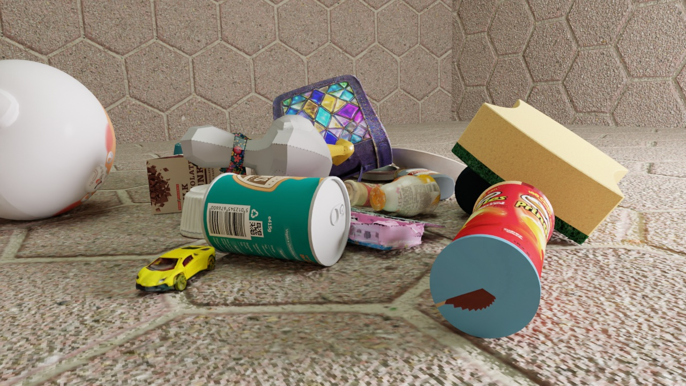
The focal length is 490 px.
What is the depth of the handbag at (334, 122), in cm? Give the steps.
Edges: (313, 83), (348, 177)
True size ≈ 19.7 cm
Size in pixels = sqrt((348 - 313)^2 + (177 - 83)^2) = 100 px
Depth = focal length * true size / size in pixels = 490 * 19.7 / 100 = 96.5 cm
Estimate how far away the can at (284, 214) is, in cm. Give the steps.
Edges: (202, 207), (350, 223)
True size ≈ 17.4 cm
Size in pixels = sqrt((350 - 202)^2 + (223 - 207)^2) = 149 px
Depth = focal length * true size / size in pixels = 490 * 17.4 / 149 = 57.2 cm
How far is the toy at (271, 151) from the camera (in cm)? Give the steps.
Edges: (181, 146), (353, 146)
True size ≈ 27.0 cm
Size in pixels = 353 - 181 = 172 px
Depth = focal length * true size / size in pixels = 490 * 27.0 / 172 = 76.9 cm
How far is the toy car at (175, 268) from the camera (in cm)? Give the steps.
Edges: (143, 291), (211, 246)
True size ≈ 8.7 cm
Size in pixels = sqrt((211 - 143)^2 + (291 - 246)^2) = 82 px
Depth = focal length * true size / size in pixels = 490 * 8.7 / 82 = 52.0 cm
